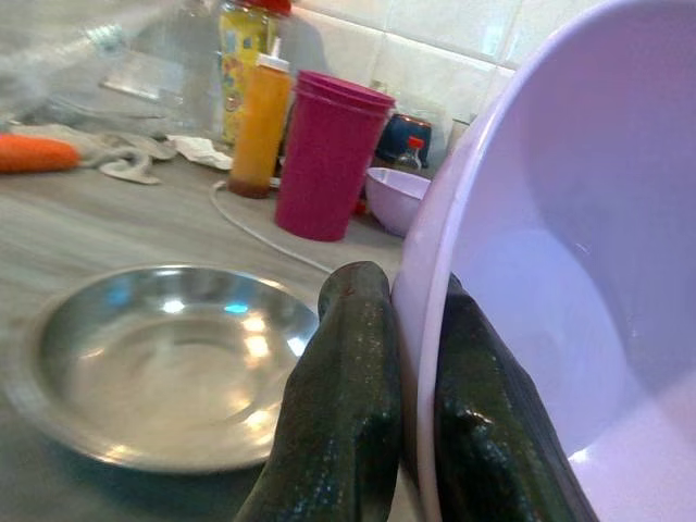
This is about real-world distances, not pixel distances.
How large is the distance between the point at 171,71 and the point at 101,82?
16.6cm

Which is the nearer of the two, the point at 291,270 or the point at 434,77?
the point at 291,270

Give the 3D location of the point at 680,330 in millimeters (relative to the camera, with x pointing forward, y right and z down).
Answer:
(139, 105, 24)

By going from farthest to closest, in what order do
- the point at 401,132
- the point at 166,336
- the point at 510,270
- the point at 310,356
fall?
the point at 401,132
the point at 166,336
the point at 510,270
the point at 310,356

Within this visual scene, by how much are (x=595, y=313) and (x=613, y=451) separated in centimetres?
4.4

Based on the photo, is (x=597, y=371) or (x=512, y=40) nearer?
(x=597, y=371)

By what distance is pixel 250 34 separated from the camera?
678 millimetres

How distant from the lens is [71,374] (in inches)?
7.87

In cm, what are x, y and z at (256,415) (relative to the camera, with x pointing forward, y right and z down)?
(21.7, -4.6, 8.1)

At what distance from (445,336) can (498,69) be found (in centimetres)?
74.4

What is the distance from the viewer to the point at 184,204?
463 mm

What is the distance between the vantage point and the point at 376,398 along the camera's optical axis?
57 millimetres

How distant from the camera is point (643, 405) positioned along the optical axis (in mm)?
141

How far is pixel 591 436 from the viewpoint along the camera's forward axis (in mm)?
140

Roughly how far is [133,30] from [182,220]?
32.7 centimetres

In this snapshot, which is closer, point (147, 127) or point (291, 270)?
point (291, 270)

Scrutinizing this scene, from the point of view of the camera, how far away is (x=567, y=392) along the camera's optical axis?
13.6cm

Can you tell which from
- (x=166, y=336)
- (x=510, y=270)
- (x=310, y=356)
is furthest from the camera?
(x=166, y=336)

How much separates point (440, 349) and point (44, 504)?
0.173m

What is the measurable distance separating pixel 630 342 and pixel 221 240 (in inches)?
13.41

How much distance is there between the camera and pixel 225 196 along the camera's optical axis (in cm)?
52.7

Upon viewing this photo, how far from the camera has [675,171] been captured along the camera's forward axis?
12.4 centimetres

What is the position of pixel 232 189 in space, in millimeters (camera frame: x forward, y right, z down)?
(548, -145, -79)
